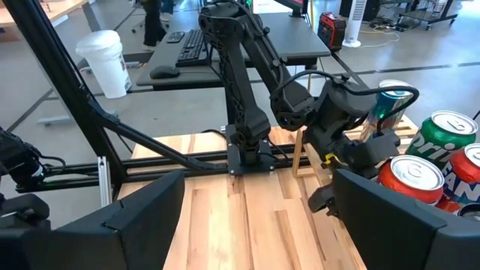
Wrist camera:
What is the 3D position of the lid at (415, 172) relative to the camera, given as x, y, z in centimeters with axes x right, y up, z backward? (20.9, -4.2, -28.2)
